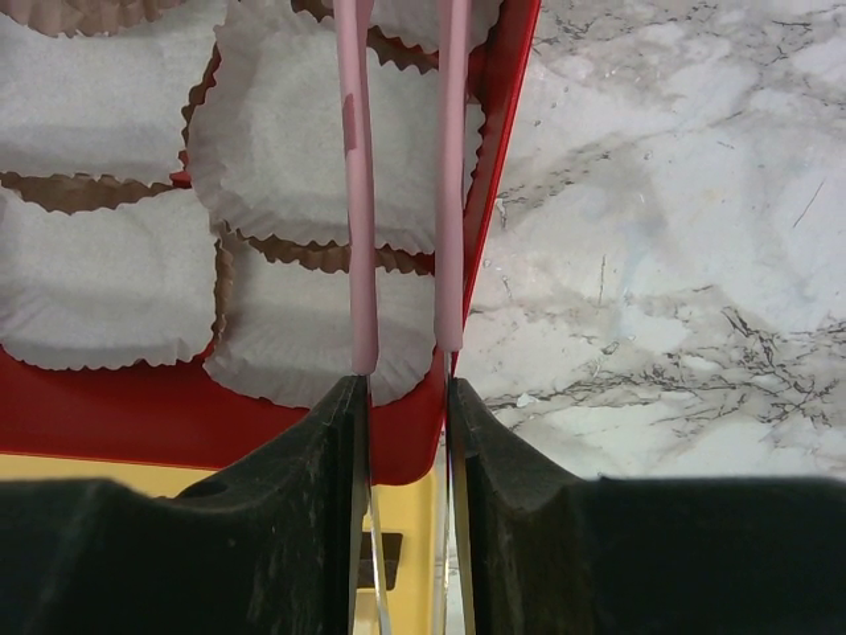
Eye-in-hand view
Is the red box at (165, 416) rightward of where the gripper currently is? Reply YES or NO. NO
